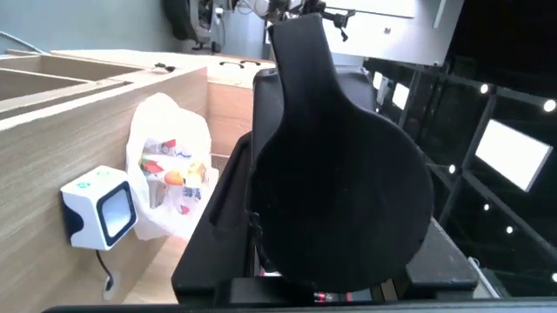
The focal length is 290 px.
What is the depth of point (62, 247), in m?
0.445
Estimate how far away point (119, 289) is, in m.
0.637
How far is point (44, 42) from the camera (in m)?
1.125
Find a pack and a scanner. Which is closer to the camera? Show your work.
Pack: pixel (173, 176), depth ≈ 61.2 cm
Scanner: pixel (99, 217), depth ≈ 43.9 cm
Compare the depths: 43.9 < 61.2
Answer: scanner
